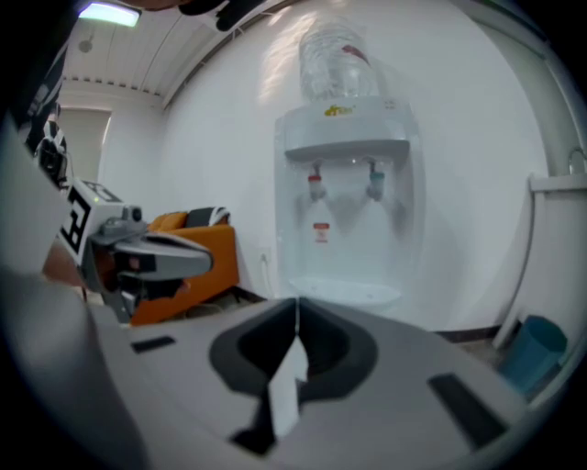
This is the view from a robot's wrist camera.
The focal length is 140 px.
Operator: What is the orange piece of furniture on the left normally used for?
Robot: It looks like a sofa, so it's for sitting on.
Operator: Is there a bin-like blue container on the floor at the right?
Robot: Yes, at the lower right
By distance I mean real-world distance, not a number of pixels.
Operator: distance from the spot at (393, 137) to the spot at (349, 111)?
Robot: 92 mm.
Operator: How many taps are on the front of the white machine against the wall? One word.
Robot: Two
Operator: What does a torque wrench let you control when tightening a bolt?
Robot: The tightening torque applied
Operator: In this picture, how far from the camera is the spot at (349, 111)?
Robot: 200 mm.
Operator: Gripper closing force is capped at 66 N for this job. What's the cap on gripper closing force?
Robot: The gripper closing force is capped at 66 N.
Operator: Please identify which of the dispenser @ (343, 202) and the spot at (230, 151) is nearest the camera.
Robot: The dispenser @ (343, 202).
